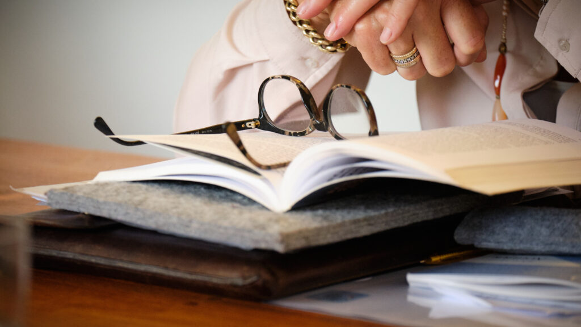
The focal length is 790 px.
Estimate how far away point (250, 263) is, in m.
0.343
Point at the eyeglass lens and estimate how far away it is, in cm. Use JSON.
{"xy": [286, 105], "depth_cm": 62.1}
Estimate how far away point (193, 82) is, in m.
0.773
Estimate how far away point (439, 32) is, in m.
0.584
